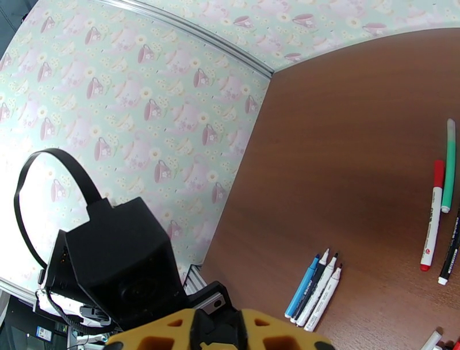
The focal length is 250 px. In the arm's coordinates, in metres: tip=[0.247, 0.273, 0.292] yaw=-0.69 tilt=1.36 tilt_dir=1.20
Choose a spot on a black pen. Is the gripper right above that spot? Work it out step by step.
Black pen: at (321, 264)
Spot straight below the gripper: (405, 311)
Gap right in the picture: about -0.113 m
Gap up in the picture: about 0.124 m
Picture right, in the arm's axes = (cos(yaw), sin(yaw)) = (cos(-0.69), sin(-0.69)) = (0.771, -0.637)
Picture up, in the arm's axes = (-sin(yaw), cos(yaw)) = (0.637, 0.771)
Move = gap right * picture right + gap up * picture up = -0.113 * (0.771, -0.637) + 0.124 * (0.637, 0.771) = (-0.008, 0.168) m
New position = tip + move = (0.247, 0.273) + (-0.008, 0.168) = (0.239, 0.441) m
Length of the move = sqrt((-0.008)^2 + 0.168^2) = 0.168 m
Lined up (within 0.02 m)? 0.168 >= 0.02, so no
